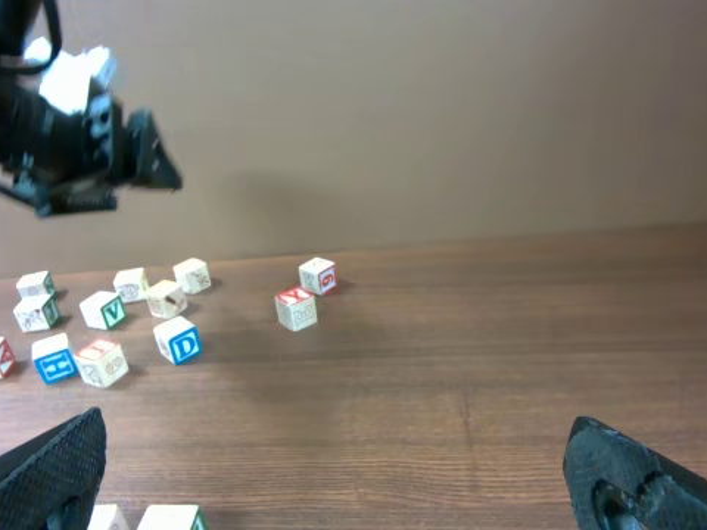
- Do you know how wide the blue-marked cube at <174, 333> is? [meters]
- 0.039 metres
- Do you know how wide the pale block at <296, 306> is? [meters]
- 0.038 metres
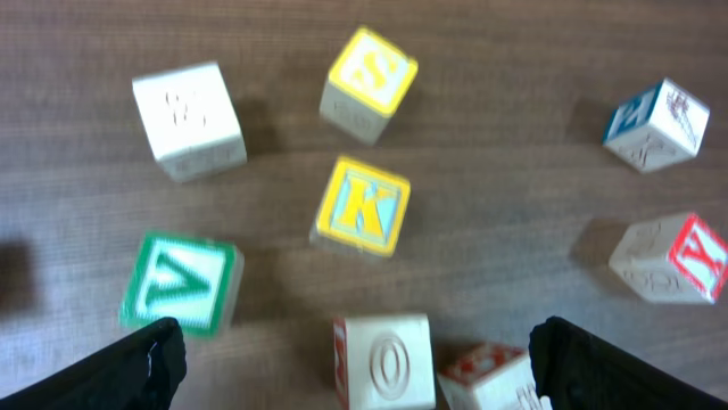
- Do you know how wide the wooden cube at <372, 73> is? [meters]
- 0.030 metres
